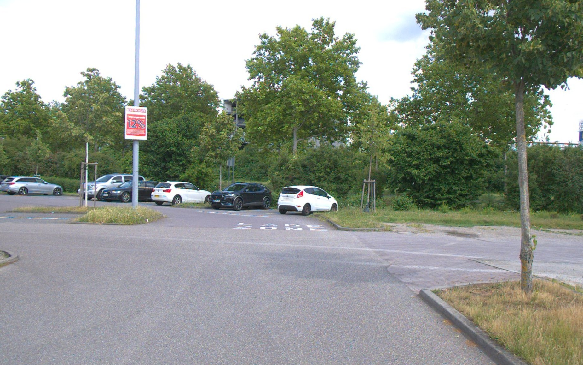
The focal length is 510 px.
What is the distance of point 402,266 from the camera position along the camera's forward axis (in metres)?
9.12

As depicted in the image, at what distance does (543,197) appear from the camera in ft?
91.0

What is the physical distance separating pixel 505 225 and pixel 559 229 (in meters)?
2.03

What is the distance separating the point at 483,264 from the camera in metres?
9.31

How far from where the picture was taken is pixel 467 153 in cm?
2949

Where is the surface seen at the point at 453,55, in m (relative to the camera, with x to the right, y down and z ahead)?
(2.24, -1.68, 7.02)

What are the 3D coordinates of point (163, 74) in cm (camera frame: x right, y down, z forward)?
(-1379, -1106, 5479)

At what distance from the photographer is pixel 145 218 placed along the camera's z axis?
17.7 metres

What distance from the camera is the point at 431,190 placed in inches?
1212

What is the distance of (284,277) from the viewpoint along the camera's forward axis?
7.99 metres

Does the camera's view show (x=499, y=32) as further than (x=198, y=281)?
No

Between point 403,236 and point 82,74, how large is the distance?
49.6 ft

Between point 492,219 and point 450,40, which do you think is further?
point 492,219

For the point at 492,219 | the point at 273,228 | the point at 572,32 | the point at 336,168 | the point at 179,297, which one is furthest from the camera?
the point at 336,168

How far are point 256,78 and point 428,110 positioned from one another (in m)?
15.2

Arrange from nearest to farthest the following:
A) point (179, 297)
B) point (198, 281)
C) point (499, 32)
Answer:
point (499, 32)
point (179, 297)
point (198, 281)

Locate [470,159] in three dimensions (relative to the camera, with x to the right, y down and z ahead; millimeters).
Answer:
(10765, -1334, 30643)

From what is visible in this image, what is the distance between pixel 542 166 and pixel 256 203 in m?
16.2

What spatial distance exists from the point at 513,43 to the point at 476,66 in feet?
3.51

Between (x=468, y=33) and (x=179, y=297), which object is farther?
(x=179, y=297)

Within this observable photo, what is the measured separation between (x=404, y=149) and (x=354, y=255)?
21.0 metres

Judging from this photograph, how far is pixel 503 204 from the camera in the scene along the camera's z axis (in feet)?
100

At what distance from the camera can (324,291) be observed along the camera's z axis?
22.9ft
